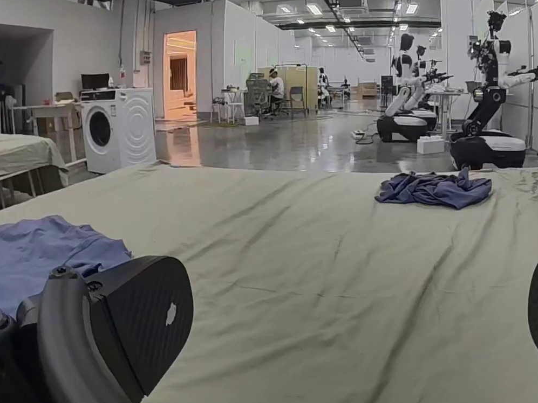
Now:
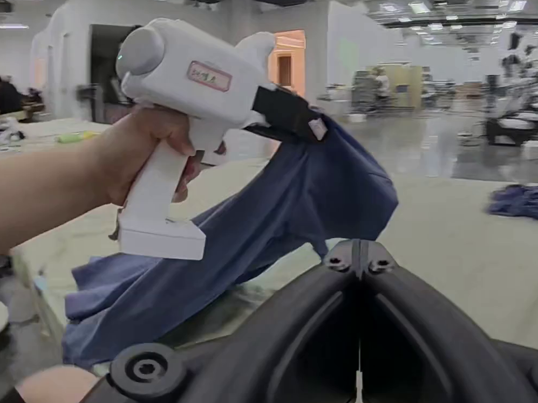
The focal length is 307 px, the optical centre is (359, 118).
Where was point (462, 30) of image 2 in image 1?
[356, 32]
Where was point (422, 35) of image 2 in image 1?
[316, 37]
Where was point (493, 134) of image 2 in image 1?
[388, 132]
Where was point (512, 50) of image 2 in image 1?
[404, 50]
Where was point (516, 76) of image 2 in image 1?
[408, 75]
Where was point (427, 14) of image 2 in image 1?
[322, 16]
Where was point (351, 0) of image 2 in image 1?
[246, 0]
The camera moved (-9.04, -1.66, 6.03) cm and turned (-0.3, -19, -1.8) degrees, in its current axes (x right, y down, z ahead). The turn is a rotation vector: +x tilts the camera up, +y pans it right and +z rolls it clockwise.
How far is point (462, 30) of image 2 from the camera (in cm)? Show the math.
Same point in image 1: (356, 32)
Lens distortion: too large to triangulate
Depth ≈ 808.0 cm
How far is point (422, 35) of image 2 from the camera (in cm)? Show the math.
Same point in image 1: (316, 37)
Lens distortion: small
Without the rotation = (316, 37) rotated by (0.3, 19, 1.8) degrees = (421, 35)
Parallax in x = 421 − 422 = -1 px, too small to triangulate
Depth ≈ 834.1 cm
